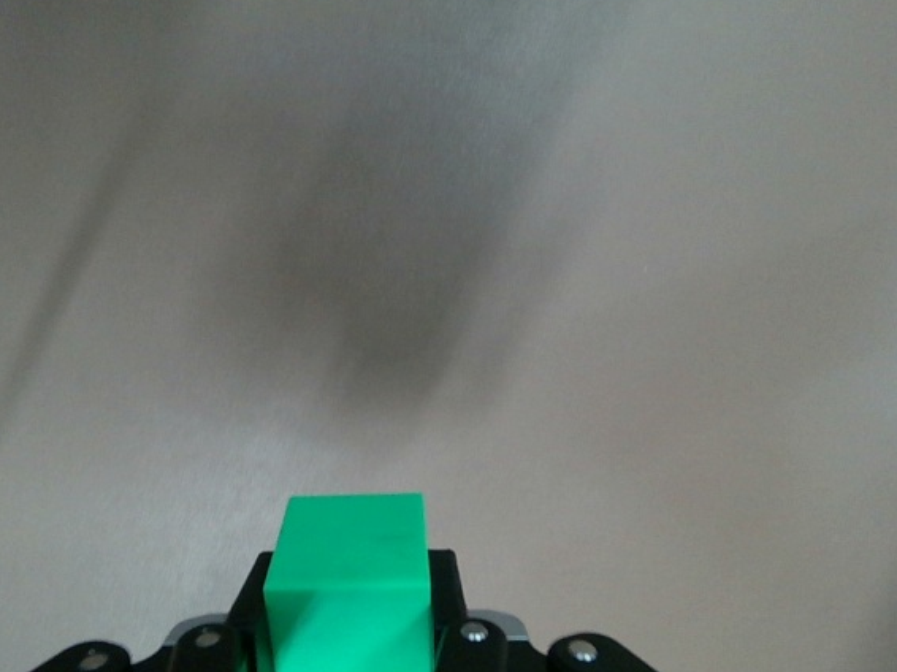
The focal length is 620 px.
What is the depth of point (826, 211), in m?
0.267
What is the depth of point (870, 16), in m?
0.260
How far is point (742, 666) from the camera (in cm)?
28.5
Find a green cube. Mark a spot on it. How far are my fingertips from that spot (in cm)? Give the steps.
Where the fingertips would meet: at (356, 582), depth ≈ 16.4 cm
Green cube: at (349, 579), depth ≈ 12.6 cm
Ahead = object depth - fingertip depth = 12.6 - 16.4 = -3.8 cm
Right of the fingertips ≈ 0.1 cm
Down from the fingertips ≈ -1.4 cm
Distance = √(ahead² + right² + down²) = √((-3.8)² + 0.1² + (-1.4)²) = 4.1 cm
